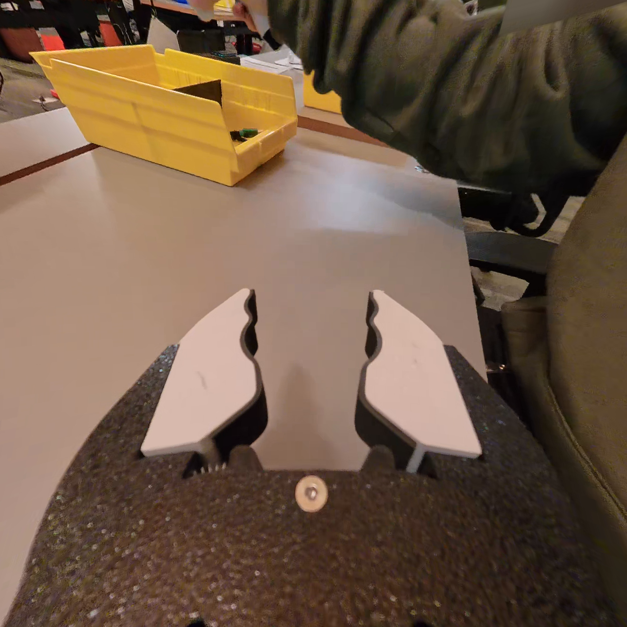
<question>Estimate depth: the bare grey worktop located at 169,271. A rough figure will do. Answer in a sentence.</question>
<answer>I'd say 10 in.</answer>
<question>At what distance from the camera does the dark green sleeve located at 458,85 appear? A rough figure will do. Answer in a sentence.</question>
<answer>The depth is 11 in.</answer>
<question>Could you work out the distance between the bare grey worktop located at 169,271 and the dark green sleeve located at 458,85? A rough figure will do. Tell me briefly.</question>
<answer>14 in or so.</answer>
